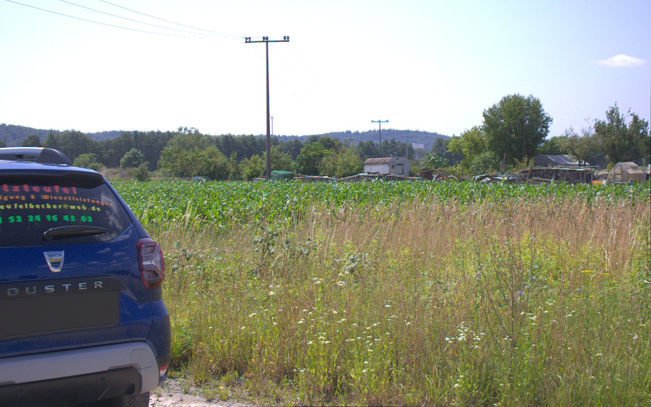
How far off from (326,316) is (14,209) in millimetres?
3860

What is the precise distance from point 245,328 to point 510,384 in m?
2.63

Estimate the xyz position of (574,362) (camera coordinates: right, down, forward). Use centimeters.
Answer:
(153, 99, 708)

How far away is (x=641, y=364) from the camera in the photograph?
6.94 meters

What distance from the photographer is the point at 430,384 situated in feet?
24.5

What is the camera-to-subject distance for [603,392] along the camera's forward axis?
6675 millimetres

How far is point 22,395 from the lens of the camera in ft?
17.4

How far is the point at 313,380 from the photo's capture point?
794 cm

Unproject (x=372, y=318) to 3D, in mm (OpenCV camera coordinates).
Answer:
(370, 887, 8687)

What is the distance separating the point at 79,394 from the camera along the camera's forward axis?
5444 millimetres

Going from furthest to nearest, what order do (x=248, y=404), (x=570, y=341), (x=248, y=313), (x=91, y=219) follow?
(x=248, y=313), (x=248, y=404), (x=570, y=341), (x=91, y=219)

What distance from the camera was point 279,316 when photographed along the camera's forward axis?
28.2 ft

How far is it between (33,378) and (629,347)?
3.91 meters

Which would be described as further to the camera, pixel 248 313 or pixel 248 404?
pixel 248 313

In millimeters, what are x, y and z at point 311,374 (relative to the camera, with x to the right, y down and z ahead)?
(-80, 1200, 8015)

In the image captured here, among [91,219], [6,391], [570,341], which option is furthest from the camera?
[570,341]

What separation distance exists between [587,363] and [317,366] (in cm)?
178

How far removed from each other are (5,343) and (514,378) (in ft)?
10.7

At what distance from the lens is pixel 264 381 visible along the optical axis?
8123 mm

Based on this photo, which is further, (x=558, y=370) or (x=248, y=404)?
(x=248, y=404)

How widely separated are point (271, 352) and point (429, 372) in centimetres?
154

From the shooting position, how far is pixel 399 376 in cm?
773

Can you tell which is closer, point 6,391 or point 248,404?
point 6,391
